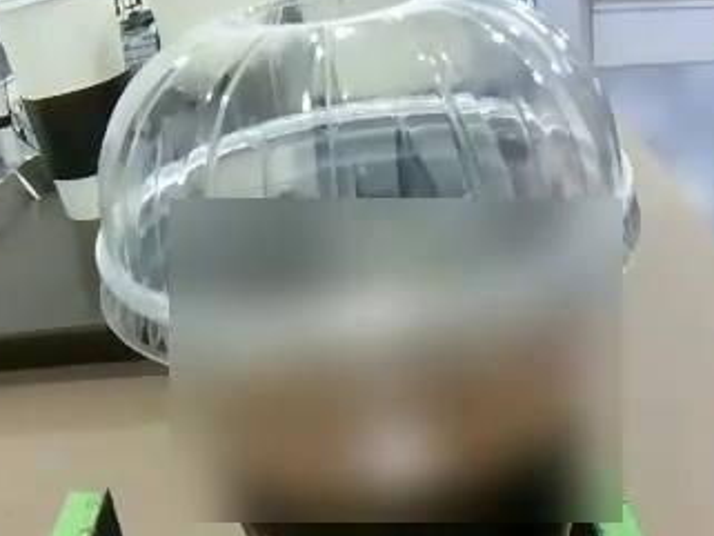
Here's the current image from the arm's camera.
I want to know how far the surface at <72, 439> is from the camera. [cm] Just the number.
33.0
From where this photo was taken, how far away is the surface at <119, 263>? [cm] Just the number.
11.8
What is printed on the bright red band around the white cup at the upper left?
The band is dark, not red.
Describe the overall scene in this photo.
A clear plastic dome fills much of the view, with a blurred rectangle covering its lower part and the area beneath it. Behind it at the upper left is a white cup with a dark band, and a tan surface lies around it. Bits of bright green show near the bottom edge.
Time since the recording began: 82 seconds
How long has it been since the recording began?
82 seconds
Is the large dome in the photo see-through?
Yes, the dome is transparent.
